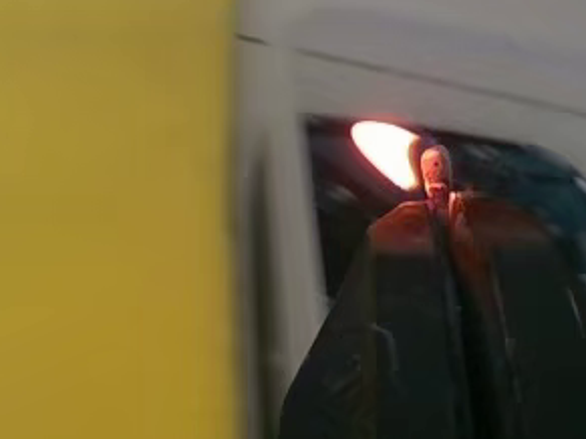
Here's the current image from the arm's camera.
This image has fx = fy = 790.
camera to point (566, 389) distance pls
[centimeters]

6.3 centimeters

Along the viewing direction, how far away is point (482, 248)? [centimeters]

7.6 centimeters

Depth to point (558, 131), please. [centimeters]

29.5 centimeters

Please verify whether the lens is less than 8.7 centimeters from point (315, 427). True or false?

True

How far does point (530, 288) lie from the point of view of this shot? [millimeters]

71 millimeters

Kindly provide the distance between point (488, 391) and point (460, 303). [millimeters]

11 millimeters

